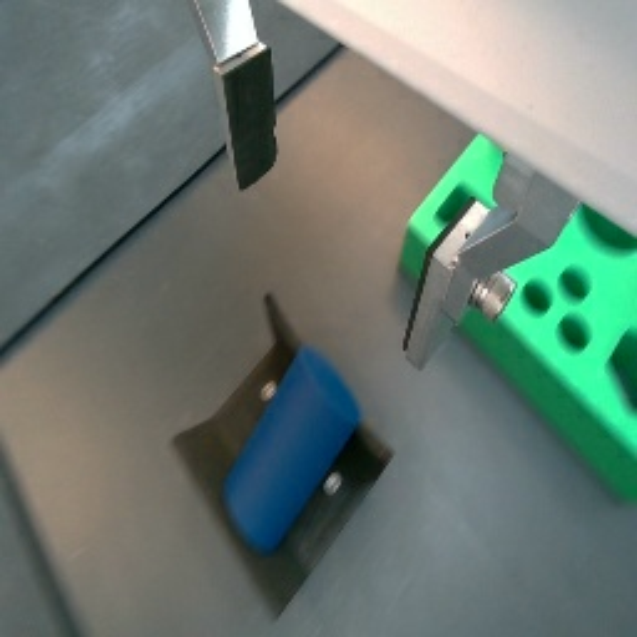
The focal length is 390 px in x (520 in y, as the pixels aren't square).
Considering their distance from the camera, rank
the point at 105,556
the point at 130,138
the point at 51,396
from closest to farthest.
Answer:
the point at 105,556
the point at 51,396
the point at 130,138

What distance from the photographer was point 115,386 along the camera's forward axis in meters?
0.34

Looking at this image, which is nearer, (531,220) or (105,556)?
(531,220)

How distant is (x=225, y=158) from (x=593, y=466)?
395 mm

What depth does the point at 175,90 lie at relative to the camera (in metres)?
0.38

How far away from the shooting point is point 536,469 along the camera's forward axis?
304mm

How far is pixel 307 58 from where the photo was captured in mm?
437

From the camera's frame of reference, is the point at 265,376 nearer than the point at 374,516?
No

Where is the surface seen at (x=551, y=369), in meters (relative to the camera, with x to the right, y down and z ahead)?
(0.175, 0.028, 0.281)

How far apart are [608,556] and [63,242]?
49.2 centimetres

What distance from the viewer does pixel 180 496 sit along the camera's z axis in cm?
30.9

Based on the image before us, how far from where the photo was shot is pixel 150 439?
324mm

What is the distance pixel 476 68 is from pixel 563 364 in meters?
0.27

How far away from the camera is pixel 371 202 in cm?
38.8

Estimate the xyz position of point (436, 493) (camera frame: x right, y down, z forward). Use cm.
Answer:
(9.8, 10.3, 30.2)

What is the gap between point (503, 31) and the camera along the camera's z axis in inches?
2.53

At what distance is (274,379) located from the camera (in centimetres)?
32.8

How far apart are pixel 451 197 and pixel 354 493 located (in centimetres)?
20.5

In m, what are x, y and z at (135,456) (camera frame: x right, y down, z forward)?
(-0.146, 0.086, 0.320)

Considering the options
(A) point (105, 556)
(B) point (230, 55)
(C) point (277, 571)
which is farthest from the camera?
(A) point (105, 556)

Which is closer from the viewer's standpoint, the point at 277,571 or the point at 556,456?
the point at 277,571

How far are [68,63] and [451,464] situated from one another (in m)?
0.42

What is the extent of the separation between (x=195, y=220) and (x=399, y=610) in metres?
0.31
